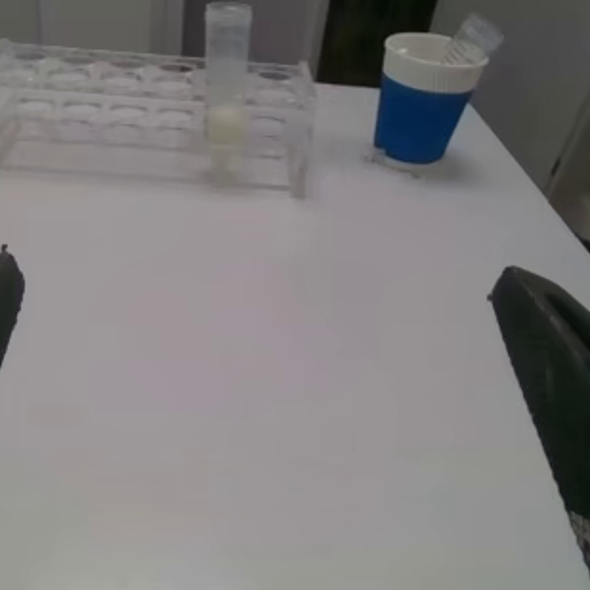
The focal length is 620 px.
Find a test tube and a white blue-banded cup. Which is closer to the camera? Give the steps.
Test tube: at (230, 16), depth ≈ 40.4 cm
White blue-banded cup: at (428, 84), depth ≈ 45.4 cm
Compare the depths: 40.4 < 45.4
Answer: test tube
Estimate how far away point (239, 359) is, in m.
0.322
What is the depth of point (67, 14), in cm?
120.9
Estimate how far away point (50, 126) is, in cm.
47.5
